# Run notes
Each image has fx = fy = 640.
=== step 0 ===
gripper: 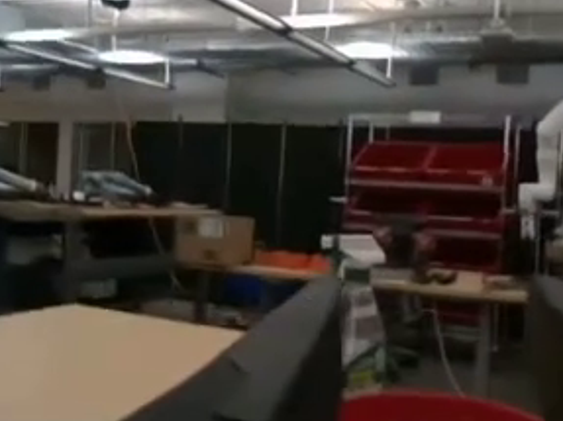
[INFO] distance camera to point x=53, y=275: 357 cm.
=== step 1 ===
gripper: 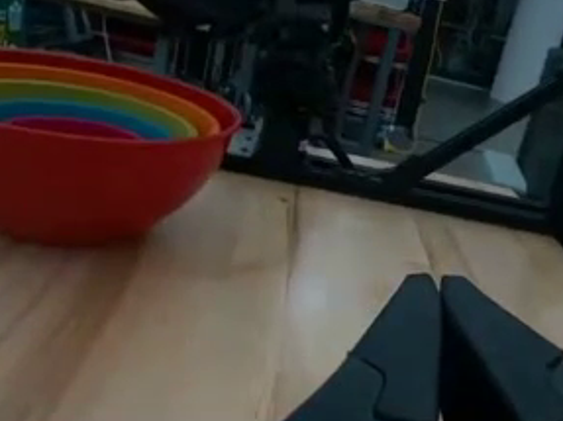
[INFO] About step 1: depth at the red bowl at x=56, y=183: 45 cm.
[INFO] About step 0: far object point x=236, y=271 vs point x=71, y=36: Point x=71, y=36.
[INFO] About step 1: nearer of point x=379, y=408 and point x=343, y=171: Point x=379, y=408.
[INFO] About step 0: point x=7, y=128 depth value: 584 cm.
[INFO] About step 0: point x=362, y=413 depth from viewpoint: 65 cm.
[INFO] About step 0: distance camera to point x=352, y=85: 537 cm.
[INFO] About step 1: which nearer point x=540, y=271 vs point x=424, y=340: Point x=424, y=340.
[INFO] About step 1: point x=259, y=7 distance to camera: 58 cm.
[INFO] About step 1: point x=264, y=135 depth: 76 cm.
